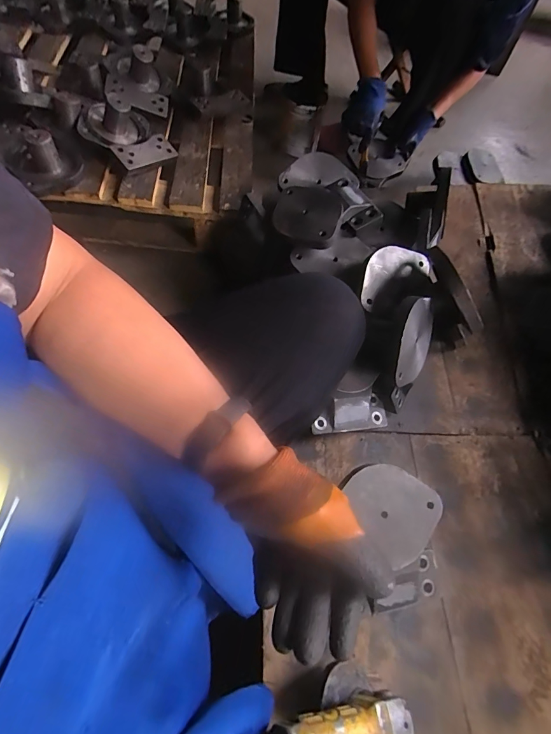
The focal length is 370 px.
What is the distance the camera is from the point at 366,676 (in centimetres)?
48.6

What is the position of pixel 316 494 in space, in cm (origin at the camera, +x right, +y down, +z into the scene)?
(2.9, 8.9, 26.1)

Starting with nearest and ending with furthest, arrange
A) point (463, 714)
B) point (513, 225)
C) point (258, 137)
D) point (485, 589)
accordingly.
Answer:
1. point (463, 714)
2. point (485, 589)
3. point (513, 225)
4. point (258, 137)

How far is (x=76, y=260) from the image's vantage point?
0.919 ft

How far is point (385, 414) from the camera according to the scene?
2.165 feet

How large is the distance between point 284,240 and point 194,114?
521 millimetres

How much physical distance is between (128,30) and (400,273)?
3.874 feet

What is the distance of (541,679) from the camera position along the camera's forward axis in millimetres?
497

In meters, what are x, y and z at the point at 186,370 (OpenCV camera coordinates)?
(-0.067, 0.003, 0.280)

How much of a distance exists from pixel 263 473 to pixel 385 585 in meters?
0.115

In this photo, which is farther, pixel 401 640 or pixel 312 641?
pixel 401 640

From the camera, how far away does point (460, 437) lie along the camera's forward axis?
67.5cm

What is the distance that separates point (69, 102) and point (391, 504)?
3.325 feet

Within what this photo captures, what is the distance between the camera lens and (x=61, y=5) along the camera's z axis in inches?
43.86

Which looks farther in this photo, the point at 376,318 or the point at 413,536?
the point at 376,318

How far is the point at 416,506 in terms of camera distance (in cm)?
52.7

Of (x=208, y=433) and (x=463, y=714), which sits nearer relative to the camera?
(x=208, y=433)

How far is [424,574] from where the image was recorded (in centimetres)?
53.7

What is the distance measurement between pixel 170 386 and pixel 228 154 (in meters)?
0.840

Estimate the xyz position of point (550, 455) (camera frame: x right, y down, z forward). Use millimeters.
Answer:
(490, 157, 666)

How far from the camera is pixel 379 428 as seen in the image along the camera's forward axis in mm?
663

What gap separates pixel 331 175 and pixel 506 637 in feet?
2.792

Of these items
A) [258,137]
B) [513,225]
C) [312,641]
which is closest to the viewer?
[312,641]
